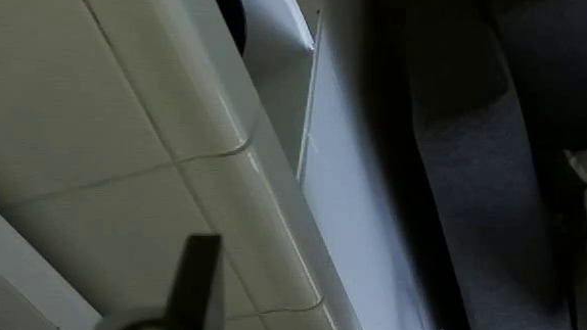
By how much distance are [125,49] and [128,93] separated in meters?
0.031

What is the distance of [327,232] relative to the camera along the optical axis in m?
0.686

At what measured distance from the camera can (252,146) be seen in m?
0.498

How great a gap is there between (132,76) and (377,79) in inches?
28.10

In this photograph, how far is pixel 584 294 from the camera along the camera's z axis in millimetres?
922

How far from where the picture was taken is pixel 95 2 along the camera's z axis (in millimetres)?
442

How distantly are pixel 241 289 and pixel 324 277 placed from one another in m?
0.064

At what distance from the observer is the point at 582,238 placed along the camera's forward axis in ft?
3.108

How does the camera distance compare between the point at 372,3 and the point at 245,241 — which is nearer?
the point at 245,241

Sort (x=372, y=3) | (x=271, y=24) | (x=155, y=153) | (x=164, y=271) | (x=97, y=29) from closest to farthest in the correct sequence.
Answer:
(x=97, y=29) < (x=155, y=153) < (x=164, y=271) < (x=271, y=24) < (x=372, y=3)

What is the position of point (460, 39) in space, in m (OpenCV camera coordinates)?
(0.209, -0.157, 0.947)

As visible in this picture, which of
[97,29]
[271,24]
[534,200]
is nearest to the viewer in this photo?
[97,29]

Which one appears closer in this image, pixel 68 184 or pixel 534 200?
pixel 68 184

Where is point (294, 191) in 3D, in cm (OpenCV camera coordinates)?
(0.0, 2.0, 54.9)

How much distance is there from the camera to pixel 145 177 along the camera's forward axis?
0.517 metres

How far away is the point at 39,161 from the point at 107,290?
12.8cm

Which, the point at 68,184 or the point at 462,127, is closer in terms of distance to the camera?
the point at 68,184

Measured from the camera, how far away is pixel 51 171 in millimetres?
525

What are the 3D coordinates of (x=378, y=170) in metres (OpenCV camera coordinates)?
(0.112, 0.007, 0.986)

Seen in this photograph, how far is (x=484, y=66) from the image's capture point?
88.0 centimetres

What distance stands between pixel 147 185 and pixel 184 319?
40.9 centimetres

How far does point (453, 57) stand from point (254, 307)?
0.475 meters

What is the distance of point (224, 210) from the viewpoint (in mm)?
525
